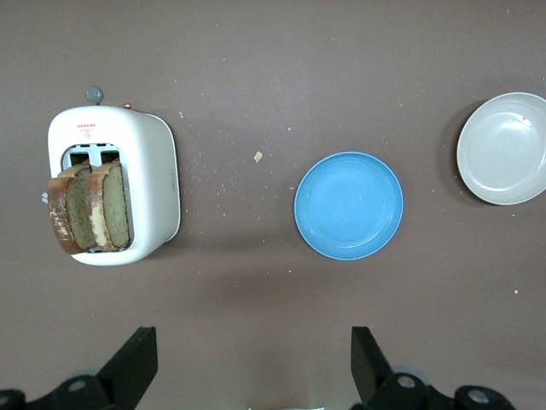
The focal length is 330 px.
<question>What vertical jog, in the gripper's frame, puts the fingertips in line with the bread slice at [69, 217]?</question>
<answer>up: 32 millimeters</answer>
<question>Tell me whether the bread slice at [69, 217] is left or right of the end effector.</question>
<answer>left</answer>
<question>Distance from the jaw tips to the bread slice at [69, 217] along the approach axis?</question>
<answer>227 millimeters</answer>
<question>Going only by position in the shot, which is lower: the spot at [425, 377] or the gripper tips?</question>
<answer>the spot at [425, 377]</answer>
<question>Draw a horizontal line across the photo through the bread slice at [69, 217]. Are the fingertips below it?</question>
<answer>yes</answer>
